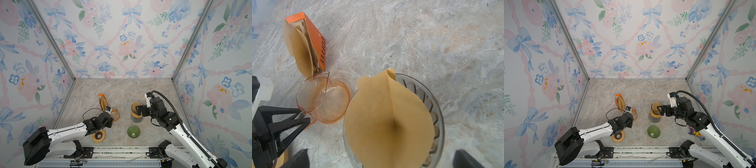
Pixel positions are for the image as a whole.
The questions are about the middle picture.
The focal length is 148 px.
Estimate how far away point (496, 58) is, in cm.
31.1
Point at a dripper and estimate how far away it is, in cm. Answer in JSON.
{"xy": [436, 105], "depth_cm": 15.1}
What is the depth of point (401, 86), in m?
0.158
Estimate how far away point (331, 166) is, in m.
0.336
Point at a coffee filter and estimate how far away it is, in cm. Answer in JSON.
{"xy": [388, 129], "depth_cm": 21.2}
